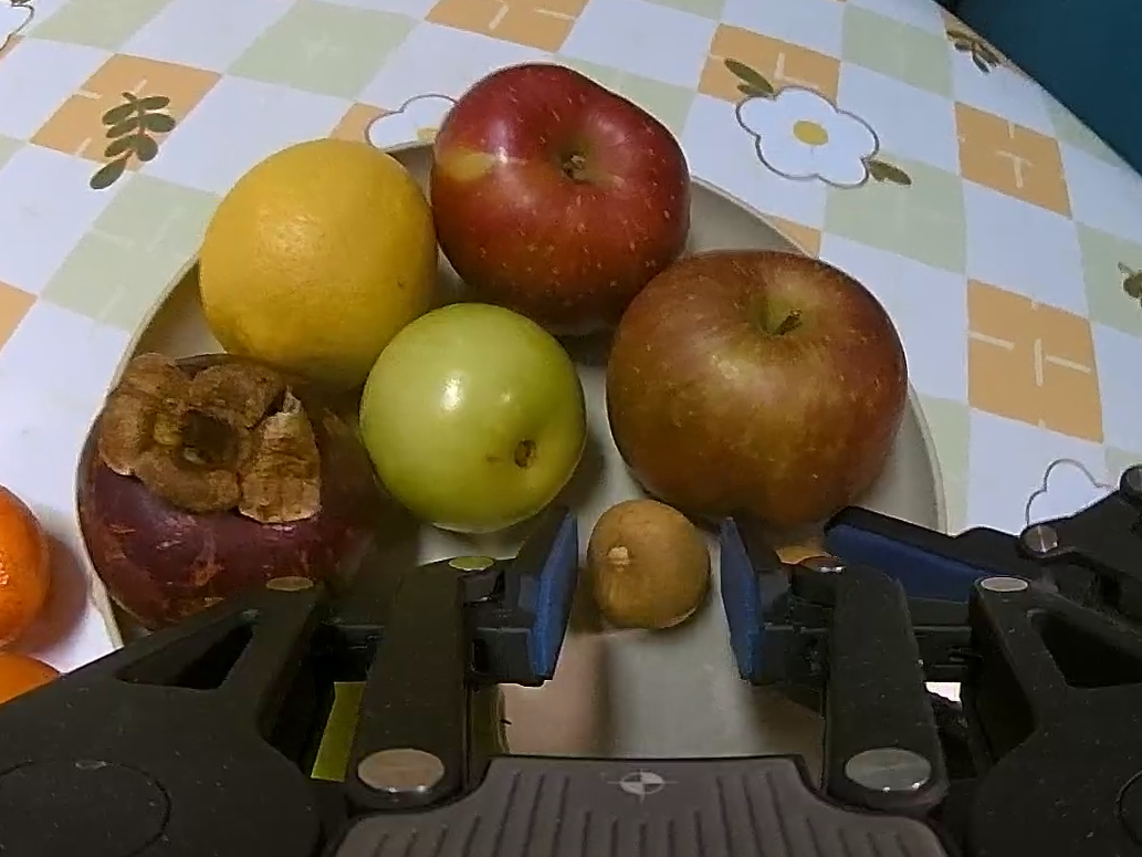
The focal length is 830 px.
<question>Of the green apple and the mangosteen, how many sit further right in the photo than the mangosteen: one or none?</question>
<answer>One.</answer>
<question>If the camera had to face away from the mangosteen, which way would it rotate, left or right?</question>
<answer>Right.</answer>
